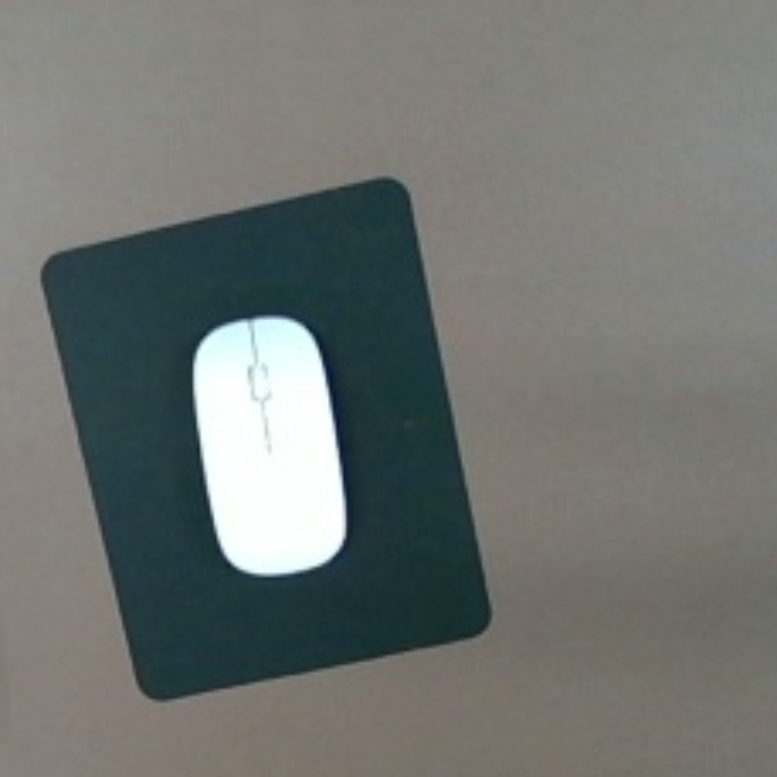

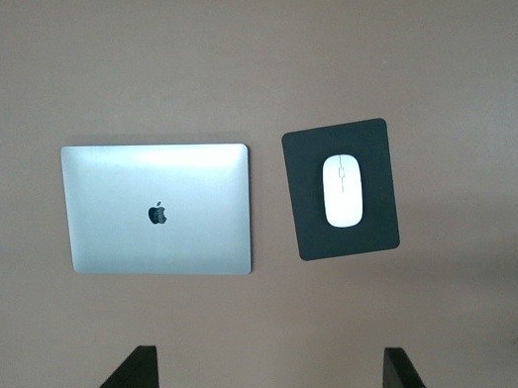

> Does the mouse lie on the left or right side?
right
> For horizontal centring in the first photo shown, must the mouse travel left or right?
right
